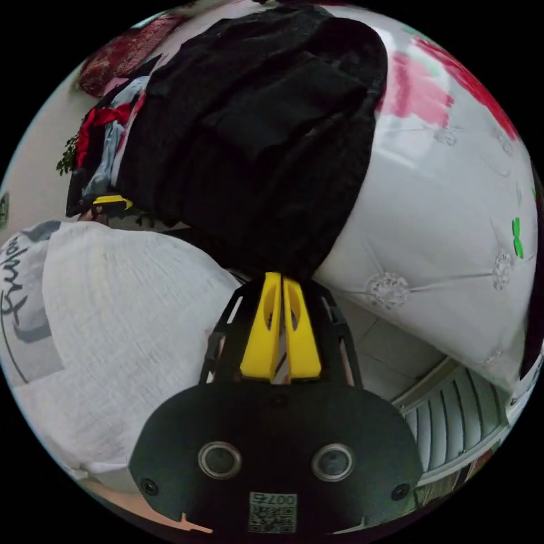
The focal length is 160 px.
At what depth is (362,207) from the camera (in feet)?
0.354

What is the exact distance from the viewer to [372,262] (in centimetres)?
11.9

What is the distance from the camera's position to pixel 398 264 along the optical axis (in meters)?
0.107

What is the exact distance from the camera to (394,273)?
0.367 ft
